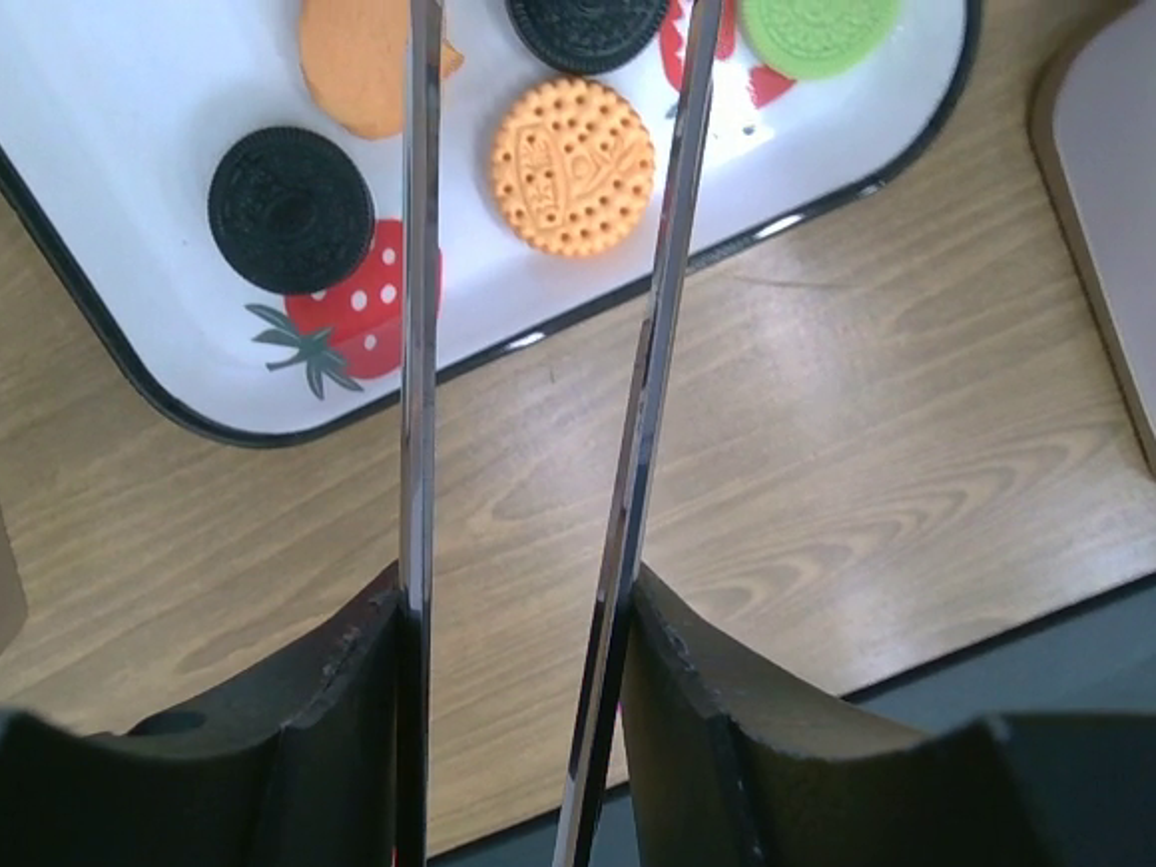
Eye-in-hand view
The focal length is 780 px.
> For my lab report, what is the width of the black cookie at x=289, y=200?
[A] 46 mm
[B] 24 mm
A
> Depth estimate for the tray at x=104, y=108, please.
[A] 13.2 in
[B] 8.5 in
B
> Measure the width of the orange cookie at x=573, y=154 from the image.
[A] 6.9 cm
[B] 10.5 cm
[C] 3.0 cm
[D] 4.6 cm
D
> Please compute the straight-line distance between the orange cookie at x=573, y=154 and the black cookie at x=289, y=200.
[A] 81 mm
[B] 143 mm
A
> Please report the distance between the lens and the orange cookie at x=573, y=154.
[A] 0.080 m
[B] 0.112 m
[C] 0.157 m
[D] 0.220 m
D
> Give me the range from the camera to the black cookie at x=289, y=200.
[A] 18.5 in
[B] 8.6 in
B
